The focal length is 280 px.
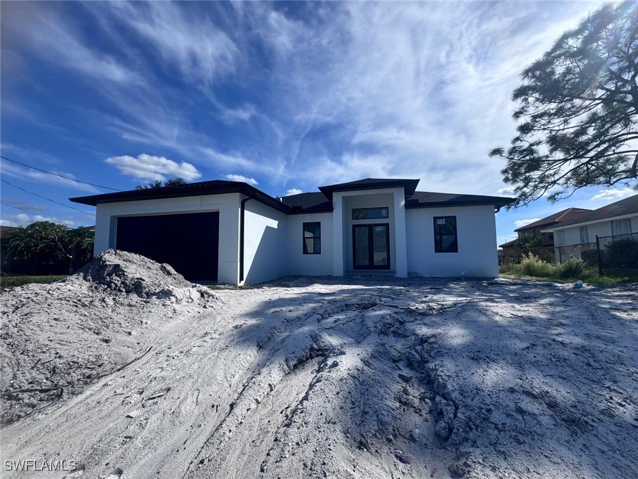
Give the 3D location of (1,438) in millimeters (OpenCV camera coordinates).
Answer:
(-2453, 1533, 2182)

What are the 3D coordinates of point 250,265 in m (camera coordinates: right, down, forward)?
(-2.23, 0.84, 9.15)

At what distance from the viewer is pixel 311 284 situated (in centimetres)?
884

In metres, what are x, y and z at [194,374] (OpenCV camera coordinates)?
(-1.23, 1.33, 2.78)

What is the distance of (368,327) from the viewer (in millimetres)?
3670

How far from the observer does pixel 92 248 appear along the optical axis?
1355 centimetres

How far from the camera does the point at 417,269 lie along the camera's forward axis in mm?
11336

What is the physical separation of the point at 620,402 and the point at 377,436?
1890 millimetres

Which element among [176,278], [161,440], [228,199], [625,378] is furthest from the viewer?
[228,199]

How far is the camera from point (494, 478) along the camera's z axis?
161cm

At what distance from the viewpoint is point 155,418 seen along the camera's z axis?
87.7 inches

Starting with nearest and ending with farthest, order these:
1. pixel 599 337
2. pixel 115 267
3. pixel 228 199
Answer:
1. pixel 599 337
2. pixel 115 267
3. pixel 228 199

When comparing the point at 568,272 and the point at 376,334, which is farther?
the point at 568,272

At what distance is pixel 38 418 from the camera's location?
2.35m

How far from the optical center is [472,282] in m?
9.21

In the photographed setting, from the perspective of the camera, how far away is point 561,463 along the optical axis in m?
1.68

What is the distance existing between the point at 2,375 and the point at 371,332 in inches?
146

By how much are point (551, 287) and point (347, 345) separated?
736 cm

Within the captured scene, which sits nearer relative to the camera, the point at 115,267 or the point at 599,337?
the point at 599,337

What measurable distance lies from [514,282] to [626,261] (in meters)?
5.81

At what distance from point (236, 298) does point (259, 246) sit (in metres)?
4.25

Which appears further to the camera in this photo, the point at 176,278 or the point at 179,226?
the point at 179,226

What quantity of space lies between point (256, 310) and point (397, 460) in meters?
3.20
